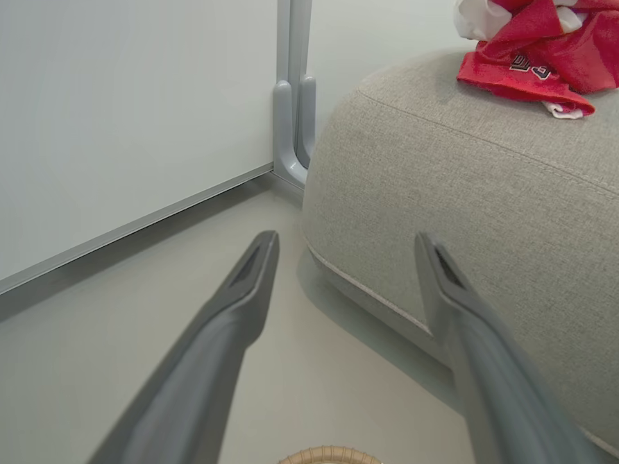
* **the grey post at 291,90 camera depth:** 0.622 m
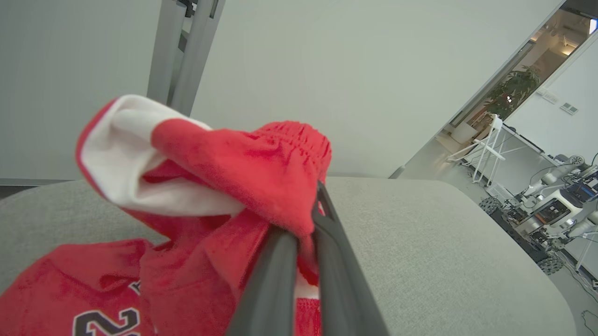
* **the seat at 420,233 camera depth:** 0.398 m
